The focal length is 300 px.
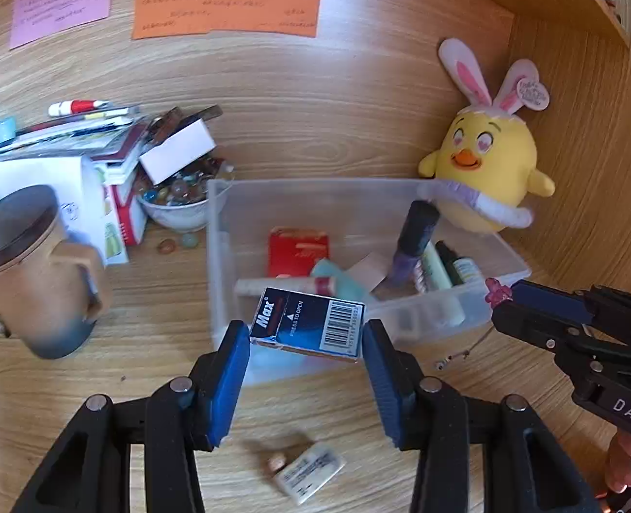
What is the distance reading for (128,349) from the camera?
19.5 centimetres

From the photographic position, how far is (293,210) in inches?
11.52

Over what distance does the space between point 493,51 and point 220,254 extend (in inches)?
19.48

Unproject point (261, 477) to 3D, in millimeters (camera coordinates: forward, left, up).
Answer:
(145, 32, -137)

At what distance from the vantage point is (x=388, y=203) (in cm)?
32.4

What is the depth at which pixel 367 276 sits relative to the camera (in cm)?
27.6

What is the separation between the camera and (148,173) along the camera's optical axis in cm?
25.2

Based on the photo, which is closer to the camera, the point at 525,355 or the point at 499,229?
the point at 525,355

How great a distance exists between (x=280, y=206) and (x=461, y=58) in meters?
0.326

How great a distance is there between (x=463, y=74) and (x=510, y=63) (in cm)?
12.8

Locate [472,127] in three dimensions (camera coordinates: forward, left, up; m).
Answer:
(0.323, -0.206, 0.166)

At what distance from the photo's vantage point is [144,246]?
0.287 metres

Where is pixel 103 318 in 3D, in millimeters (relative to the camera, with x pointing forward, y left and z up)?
(209, 187, -56)

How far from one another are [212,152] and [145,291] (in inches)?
7.46

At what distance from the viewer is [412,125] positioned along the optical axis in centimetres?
39.4

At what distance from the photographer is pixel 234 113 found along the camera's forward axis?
0.316m

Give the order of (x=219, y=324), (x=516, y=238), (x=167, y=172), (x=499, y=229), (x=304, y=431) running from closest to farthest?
(x=219, y=324) < (x=304, y=431) < (x=167, y=172) < (x=499, y=229) < (x=516, y=238)

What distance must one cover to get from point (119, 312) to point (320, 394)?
185 mm

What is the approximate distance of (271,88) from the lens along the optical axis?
12.21 inches

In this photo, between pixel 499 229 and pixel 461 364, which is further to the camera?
pixel 499 229

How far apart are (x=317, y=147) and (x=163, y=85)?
0.702 feet

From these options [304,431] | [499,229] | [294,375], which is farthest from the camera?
[499,229]

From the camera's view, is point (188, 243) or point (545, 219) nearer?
point (188, 243)
